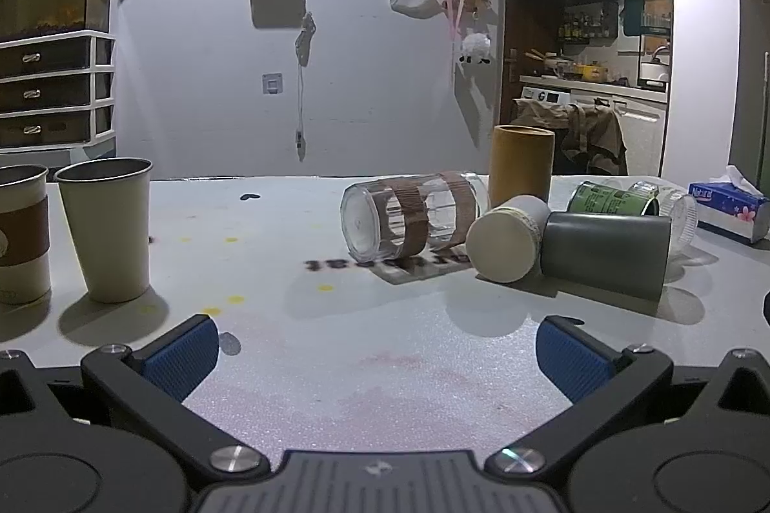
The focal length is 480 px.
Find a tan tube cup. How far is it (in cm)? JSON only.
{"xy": [520, 164], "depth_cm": 49.9}
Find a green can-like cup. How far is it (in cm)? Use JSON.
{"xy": [613, 198], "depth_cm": 45.3}
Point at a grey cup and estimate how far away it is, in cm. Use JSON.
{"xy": [603, 254], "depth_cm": 38.2}
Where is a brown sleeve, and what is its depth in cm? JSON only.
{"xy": [11, 232], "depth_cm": 30.6}
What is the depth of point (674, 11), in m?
1.837
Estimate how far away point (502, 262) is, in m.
0.418
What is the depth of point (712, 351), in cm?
29.5
